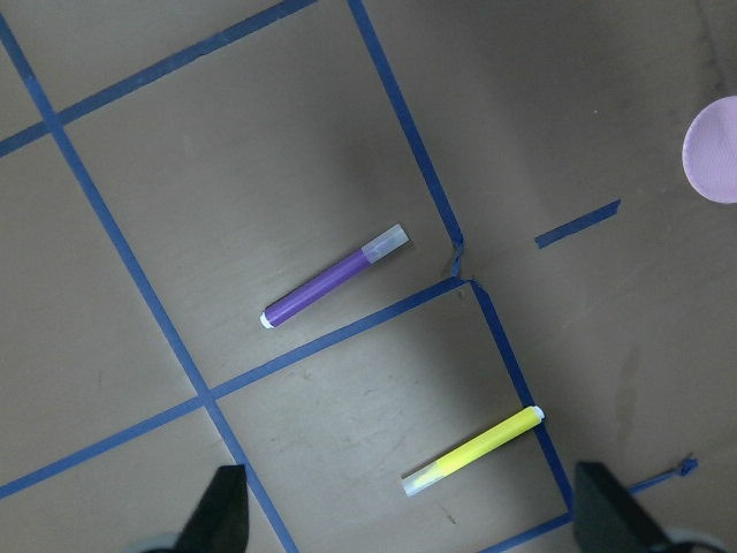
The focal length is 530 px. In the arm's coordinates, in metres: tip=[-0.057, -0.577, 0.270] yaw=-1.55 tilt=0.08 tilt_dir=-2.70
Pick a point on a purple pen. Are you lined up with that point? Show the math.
Purple pen: at (395, 236)
Where the gripper would land: (375, 290)
Gap right in the picture ≈ 0.016 m
Gap up in the picture ≈ 0.045 m
Picture right, in the arm's axes = (cos(yaw), sin(yaw)) = (cos(-1.55), sin(-1.55)) = (0.021, -1.000)
Picture up, in the arm's axes = (-sin(yaw), cos(yaw)) = (1.000, 0.021)
Move = gap right * picture right + gap up * picture up = 0.016 * (0.021, -1.000) + 0.045 * (1.000, 0.021) = (0.045, -0.015) m
Goal = tip + move = (-0.057, -0.577) + (0.045, -0.015) = (-0.012, -0.592) m
Distance to move = sqrt(0.045^2 + (-0.015)^2) = 0.047 m
Lined up (within 0.02 m)? 0.047 >= 0.02, so no
